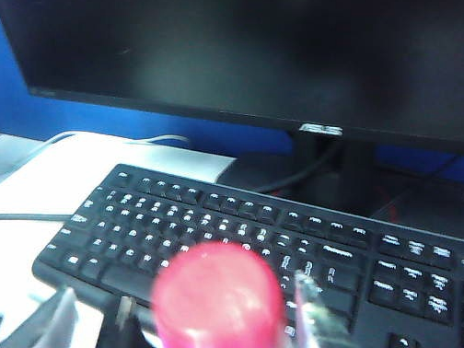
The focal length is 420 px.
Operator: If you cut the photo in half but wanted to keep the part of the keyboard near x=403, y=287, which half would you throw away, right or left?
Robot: left
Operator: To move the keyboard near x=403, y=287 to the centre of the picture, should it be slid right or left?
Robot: left
